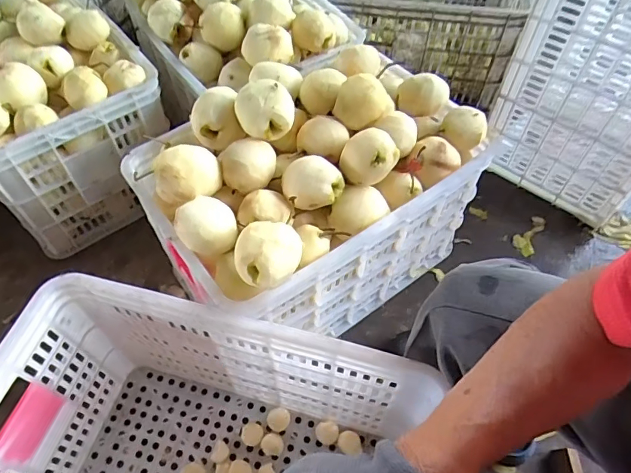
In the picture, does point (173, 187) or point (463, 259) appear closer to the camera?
point (173, 187)

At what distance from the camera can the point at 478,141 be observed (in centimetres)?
71.8

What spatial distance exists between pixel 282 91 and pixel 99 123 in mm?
379

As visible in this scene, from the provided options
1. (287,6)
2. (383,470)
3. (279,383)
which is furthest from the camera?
(287,6)

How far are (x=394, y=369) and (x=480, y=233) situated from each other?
0.565 m

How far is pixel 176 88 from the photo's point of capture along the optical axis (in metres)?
0.940

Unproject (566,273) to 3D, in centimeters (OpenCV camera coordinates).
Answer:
(52.6, 7.7, 97.1)

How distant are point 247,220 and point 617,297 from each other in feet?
1.376

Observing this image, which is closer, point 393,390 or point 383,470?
point 383,470

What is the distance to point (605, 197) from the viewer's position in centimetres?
94.4

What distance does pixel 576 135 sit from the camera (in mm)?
906

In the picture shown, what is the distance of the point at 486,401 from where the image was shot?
303 mm

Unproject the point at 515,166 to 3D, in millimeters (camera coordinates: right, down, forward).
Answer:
(457, -159, 1054)

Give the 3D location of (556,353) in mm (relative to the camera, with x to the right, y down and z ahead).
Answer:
(161, 79, 310)

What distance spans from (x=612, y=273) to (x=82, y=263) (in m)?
0.938

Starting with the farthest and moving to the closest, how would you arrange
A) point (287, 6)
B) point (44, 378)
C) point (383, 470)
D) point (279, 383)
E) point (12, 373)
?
point (287, 6) → point (279, 383) → point (44, 378) → point (12, 373) → point (383, 470)

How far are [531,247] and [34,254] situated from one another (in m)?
1.045

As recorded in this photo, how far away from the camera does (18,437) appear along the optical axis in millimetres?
566

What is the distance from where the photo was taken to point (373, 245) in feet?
2.174

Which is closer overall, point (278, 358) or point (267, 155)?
point (278, 358)

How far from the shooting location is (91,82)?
790 millimetres

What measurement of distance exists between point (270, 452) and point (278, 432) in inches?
1.30

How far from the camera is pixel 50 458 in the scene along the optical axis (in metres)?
0.627
